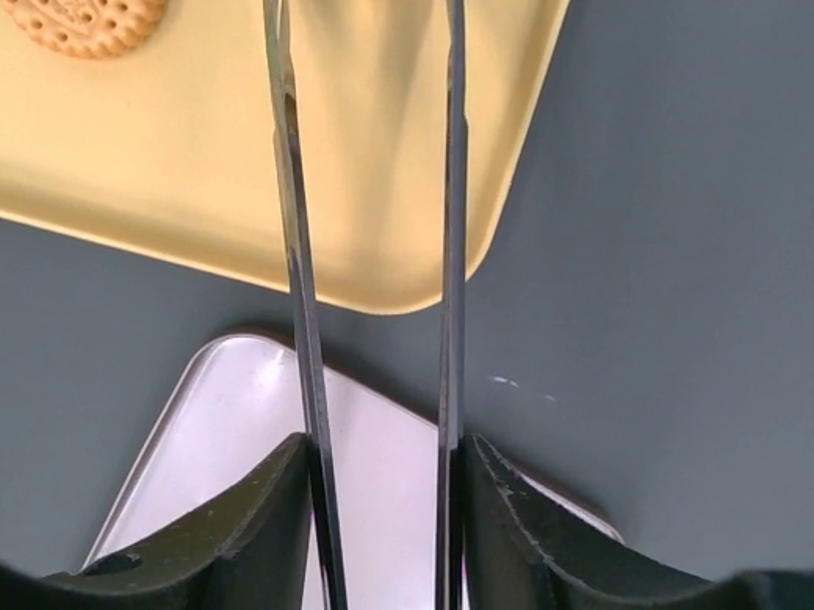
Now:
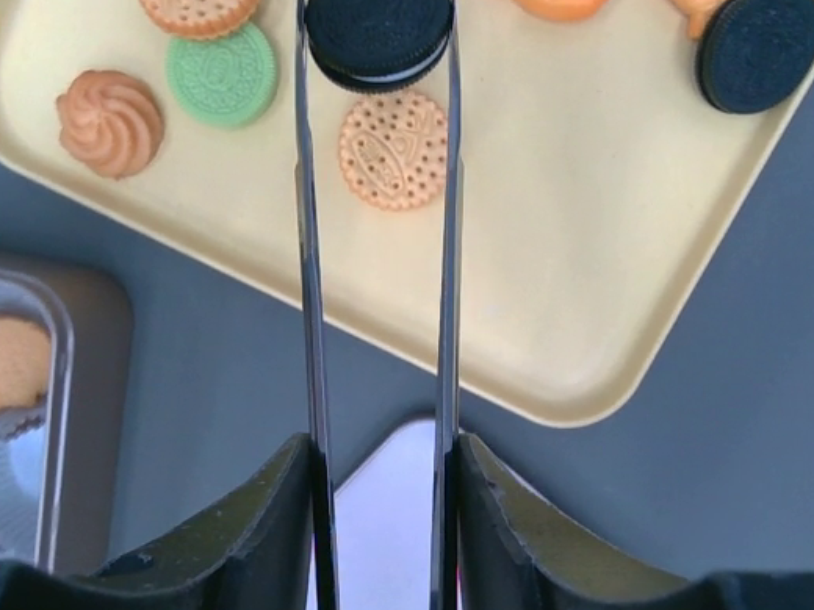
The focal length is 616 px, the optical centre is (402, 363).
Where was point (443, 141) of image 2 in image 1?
out of view
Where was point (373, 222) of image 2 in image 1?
[89, 84]
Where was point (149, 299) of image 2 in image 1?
out of view
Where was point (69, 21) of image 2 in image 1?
out of view
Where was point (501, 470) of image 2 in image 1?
on the gripper
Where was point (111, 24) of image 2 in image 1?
out of view
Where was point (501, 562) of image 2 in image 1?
on the gripper
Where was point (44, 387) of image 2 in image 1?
out of view
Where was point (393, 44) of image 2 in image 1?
out of view
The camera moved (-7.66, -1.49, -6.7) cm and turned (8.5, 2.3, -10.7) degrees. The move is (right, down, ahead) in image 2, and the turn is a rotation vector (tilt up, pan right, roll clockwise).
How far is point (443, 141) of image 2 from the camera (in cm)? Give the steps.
Match in image 1: out of view, so can't triangulate
Depth by eye ~ 24.8 cm
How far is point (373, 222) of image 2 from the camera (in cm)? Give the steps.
Match in image 1: (89, 84)
Lens distortion: small
Without the rotation = (89, 84) rotated by (-8.5, -2.3, 10.7) degrees = (124, 131)
Shift in x = 124 - 373 = -249 px
Pixels from centre = 124 - 402 = -278 px
Depth = (focal length * move right - pixels from centre * move ahead) / shift = (616 * (-7.66) - (-278) * (-6.7)) / (-249) = (-4718.56 - 1862.6) / (-249) = -6581.16 / (-249) = 26.4 cm
